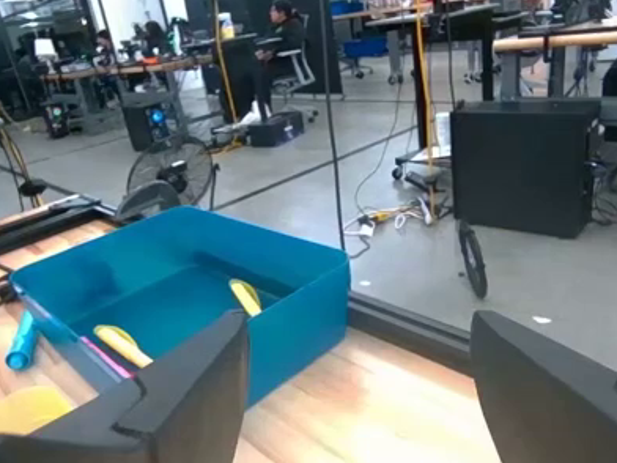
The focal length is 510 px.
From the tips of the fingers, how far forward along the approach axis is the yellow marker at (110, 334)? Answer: 0.279 meters
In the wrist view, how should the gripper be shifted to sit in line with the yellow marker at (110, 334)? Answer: left by 0.182 meters, down by 0.164 meters
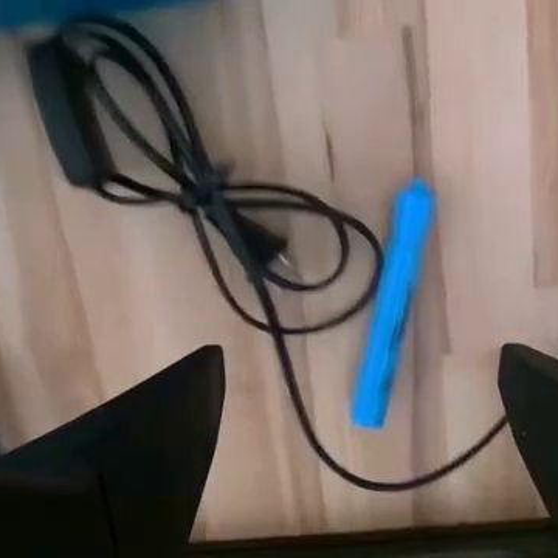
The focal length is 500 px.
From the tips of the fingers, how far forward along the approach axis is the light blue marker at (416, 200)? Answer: 0.125 meters
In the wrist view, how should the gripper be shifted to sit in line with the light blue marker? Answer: right by 0.031 meters, up by 0.014 meters
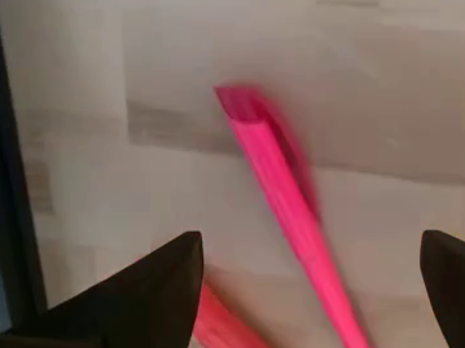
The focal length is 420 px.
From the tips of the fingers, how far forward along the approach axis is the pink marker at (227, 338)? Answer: 0.034 meters
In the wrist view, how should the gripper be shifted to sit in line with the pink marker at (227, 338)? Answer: left by 0.030 meters, down by 0.057 meters
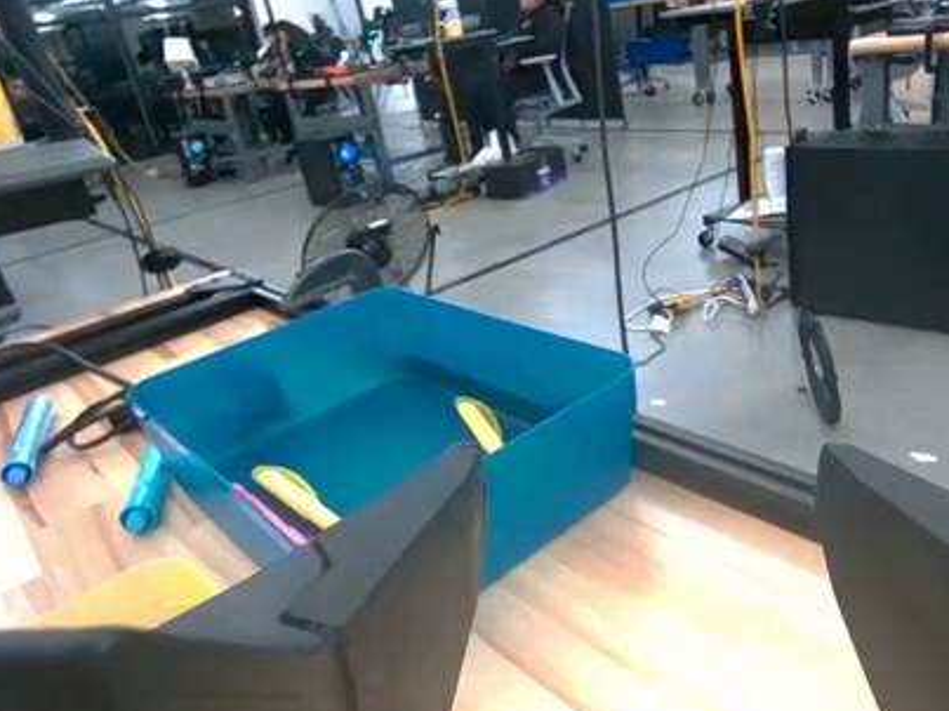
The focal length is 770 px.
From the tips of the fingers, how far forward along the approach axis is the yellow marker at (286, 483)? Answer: 0.274 meters
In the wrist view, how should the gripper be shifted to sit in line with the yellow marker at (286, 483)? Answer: left by 0.176 meters, down by 0.164 meters
